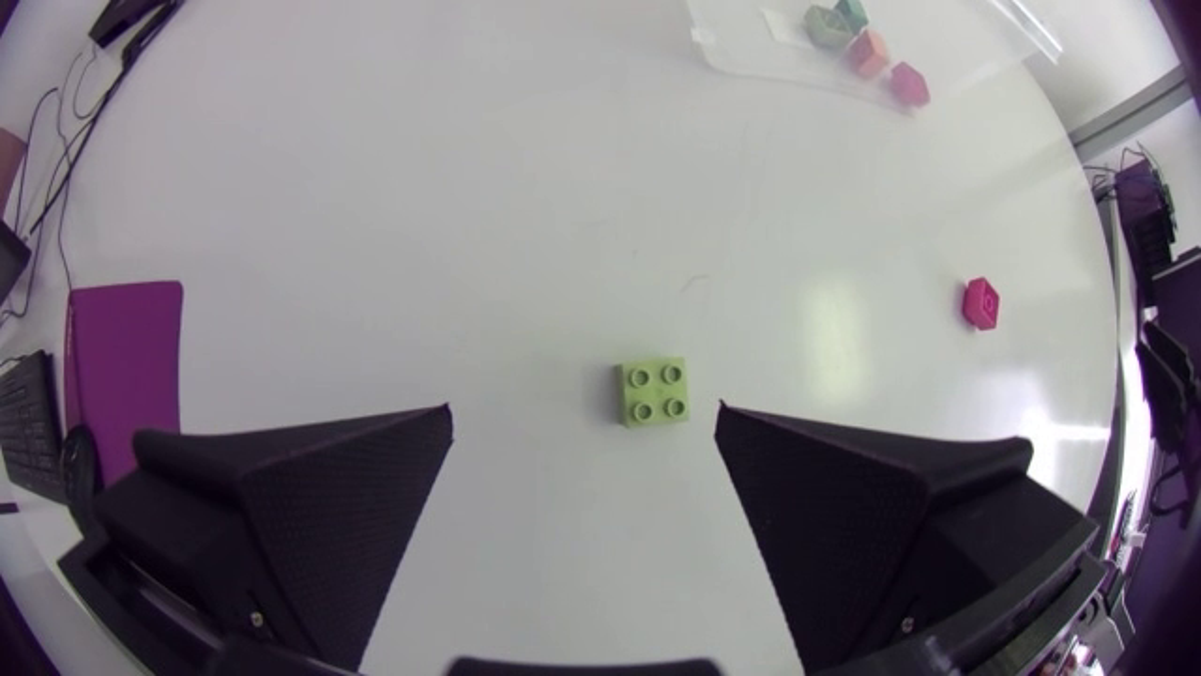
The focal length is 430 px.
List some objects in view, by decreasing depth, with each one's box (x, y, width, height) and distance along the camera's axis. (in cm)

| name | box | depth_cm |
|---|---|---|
| green toy brick | [803, 6, 51, 43] | 25.3 |
| pink hexagonal block | [889, 62, 42, 45] | 25.3 |
| orange block | [846, 28, 43, 51] | 24.8 |
| green toy brick | [617, 357, 74, 71] | 19.7 |

